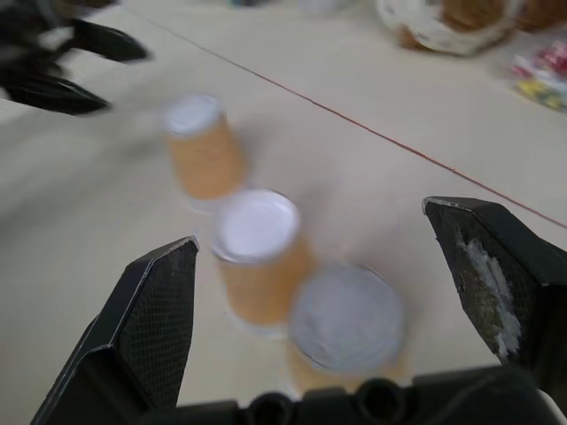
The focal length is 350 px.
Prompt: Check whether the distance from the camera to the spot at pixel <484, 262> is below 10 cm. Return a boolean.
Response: true

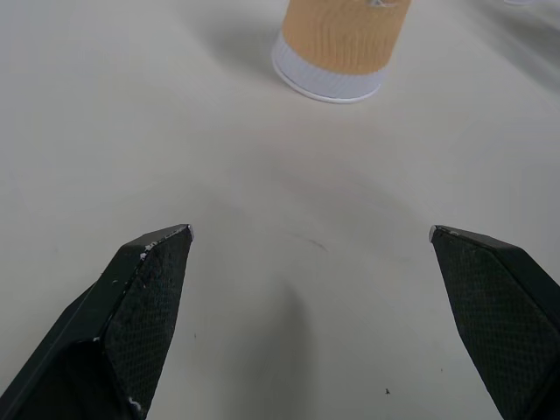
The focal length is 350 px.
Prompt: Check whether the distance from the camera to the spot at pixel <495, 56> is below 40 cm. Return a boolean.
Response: true

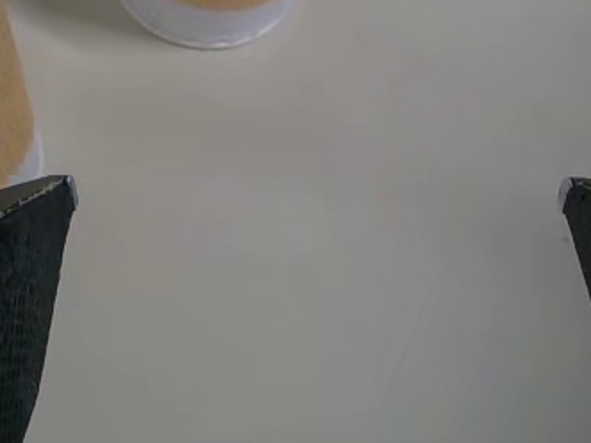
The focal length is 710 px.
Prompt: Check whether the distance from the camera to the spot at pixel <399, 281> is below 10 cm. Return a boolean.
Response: false

